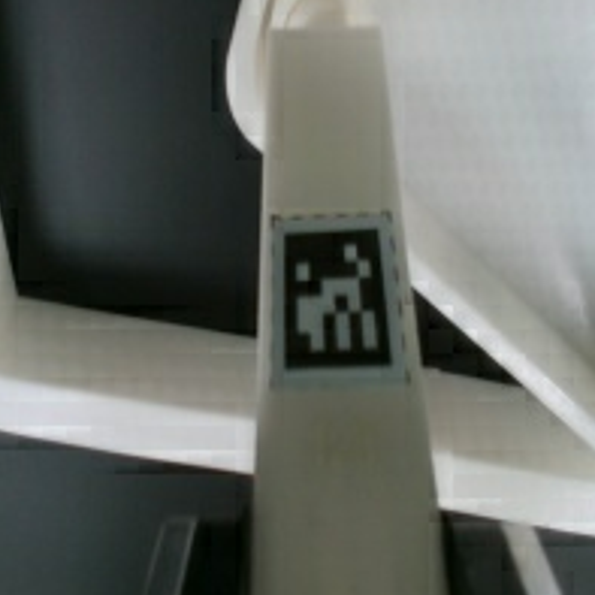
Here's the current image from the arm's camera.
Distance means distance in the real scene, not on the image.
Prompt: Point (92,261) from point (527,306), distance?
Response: About 19.4 cm

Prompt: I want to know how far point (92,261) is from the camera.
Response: About 22.0 cm

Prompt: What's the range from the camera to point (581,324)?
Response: About 20.9 cm

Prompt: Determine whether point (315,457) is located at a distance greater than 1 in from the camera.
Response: Yes

